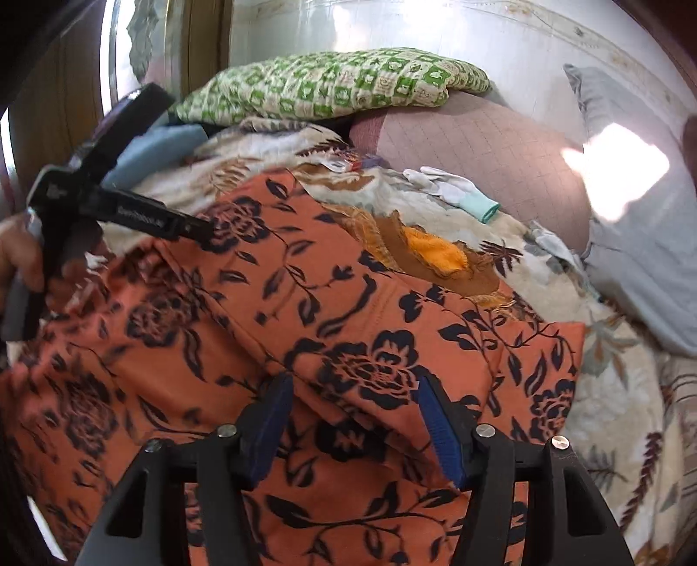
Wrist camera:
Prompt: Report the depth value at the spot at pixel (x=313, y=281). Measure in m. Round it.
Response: approx. 0.21 meters

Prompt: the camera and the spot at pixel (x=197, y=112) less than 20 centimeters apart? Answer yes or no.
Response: no

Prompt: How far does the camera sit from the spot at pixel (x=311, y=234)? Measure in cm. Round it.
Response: approx. 24 centimeters

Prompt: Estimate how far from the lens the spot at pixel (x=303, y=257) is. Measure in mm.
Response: approx. 223 millimeters

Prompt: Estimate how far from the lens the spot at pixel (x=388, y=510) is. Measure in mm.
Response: approx. 114 millimeters

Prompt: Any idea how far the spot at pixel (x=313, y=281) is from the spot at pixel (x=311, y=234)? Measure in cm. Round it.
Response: approx. 6 centimeters

